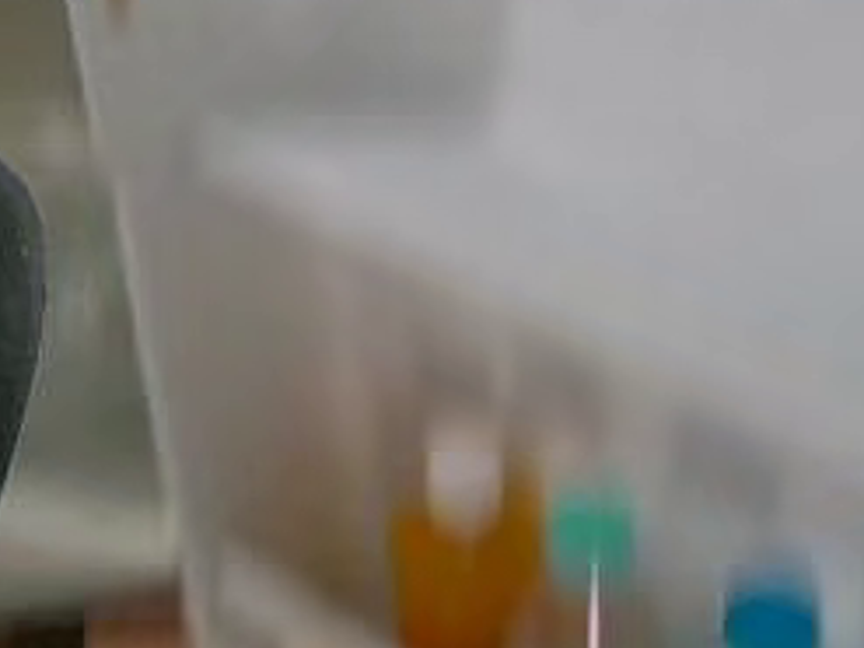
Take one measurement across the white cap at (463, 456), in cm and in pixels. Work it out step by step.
Physical size ≈ 4.5 cm
Edges: (463, 411), (463, 534)
Apparent size = 534 − 411 = 123 px
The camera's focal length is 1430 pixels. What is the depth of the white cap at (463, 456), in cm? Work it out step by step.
Distance from the camera = focal length × physical size ÷ apparent size = 1430 × 4.5 ÷ 123 = 52.3 cm
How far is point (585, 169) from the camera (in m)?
0.444
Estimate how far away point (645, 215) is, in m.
0.425
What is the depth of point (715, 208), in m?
0.419
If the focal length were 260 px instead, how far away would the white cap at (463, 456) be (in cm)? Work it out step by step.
Distance from the camera = focal length × physical size ÷ apparent size = 260 × 4.5 ÷ 123 = 9.5 cm
